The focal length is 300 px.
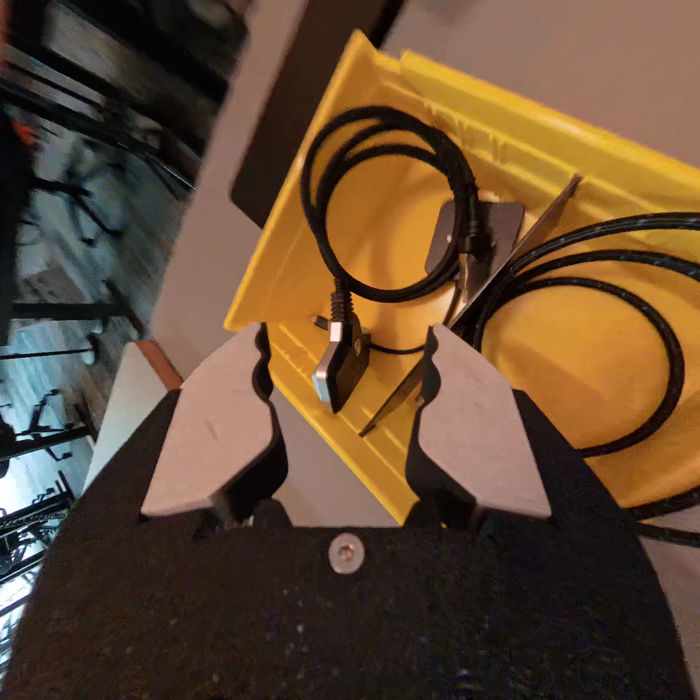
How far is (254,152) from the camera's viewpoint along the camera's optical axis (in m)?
0.349

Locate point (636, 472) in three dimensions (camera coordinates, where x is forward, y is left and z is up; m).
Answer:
(0.176, -0.169, -0.072)

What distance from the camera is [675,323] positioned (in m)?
0.185

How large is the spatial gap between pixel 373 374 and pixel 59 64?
1749mm

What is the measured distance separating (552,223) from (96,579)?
24.8 cm

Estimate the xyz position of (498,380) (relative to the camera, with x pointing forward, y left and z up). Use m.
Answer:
(0.092, -0.046, -0.009)

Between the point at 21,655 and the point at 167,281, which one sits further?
the point at 167,281

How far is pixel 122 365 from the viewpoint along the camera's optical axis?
1.684 feet

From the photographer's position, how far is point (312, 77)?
302 millimetres

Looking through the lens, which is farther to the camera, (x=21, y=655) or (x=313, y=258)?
(x=313, y=258)

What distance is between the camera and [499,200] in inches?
8.94

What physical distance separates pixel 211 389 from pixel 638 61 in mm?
307

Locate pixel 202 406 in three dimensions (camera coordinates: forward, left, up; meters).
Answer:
(0.082, 0.041, -0.015)

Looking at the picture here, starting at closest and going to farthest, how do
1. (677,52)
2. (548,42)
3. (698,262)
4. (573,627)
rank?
(573,627)
(698,262)
(677,52)
(548,42)

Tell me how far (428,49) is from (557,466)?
32.7 cm

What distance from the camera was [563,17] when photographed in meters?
0.201

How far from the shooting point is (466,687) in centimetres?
3.7

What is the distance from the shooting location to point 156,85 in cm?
156.7

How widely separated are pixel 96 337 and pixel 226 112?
8.634 ft

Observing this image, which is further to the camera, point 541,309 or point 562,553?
point 541,309

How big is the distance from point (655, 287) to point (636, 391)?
68 millimetres

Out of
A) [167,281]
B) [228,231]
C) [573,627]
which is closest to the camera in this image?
[573,627]

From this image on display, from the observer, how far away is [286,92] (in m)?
0.319
